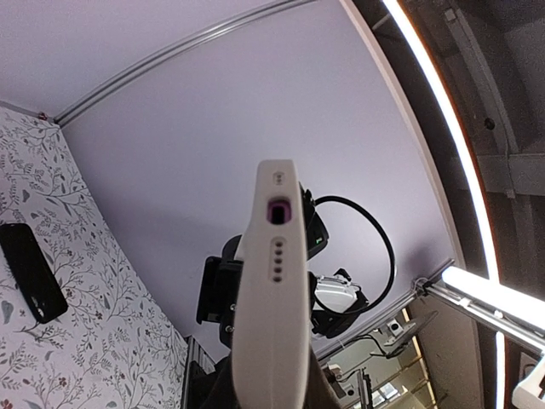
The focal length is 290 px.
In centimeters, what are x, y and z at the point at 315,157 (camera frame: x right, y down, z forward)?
(12.9, -12.3, 80.7)

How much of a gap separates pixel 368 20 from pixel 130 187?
2.63 metres

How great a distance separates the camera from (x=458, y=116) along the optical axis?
5.788ft

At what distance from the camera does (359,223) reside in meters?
0.85

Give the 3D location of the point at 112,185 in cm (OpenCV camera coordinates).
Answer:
(-42.4, -4.2, 70.8)

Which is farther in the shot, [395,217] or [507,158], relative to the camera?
[507,158]

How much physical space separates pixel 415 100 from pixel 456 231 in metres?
1.45

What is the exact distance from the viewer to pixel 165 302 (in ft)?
2.49

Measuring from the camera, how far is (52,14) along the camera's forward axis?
0.31 metres

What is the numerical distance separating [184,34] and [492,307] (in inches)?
42.65

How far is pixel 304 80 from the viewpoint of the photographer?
78.3 centimetres

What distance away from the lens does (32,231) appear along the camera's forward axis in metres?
0.36

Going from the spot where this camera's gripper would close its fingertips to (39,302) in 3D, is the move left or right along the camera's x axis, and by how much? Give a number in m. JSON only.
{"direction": "left", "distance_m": 0.318}

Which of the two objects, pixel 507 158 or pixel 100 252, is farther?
pixel 507 158

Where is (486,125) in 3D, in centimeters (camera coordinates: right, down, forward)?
(184.6, -63.9, 194.6)

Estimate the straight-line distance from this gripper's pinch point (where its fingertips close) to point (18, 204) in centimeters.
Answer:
48.4

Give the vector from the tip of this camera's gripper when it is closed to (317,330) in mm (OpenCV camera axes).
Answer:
(95, 209, 449)

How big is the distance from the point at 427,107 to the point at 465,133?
0.74m

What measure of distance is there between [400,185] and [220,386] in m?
0.92

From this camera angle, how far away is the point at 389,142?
84.9 cm

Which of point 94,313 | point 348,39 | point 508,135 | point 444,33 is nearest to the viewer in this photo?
point 94,313

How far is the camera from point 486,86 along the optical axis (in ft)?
5.73

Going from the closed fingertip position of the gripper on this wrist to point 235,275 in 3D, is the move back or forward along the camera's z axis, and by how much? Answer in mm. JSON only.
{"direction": "forward", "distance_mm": 136}

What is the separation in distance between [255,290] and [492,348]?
4.44 m

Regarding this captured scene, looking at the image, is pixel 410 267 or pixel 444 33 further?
pixel 444 33

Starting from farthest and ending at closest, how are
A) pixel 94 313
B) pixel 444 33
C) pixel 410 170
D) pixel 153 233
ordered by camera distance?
1. pixel 444 33
2. pixel 410 170
3. pixel 153 233
4. pixel 94 313

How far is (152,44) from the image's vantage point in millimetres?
628
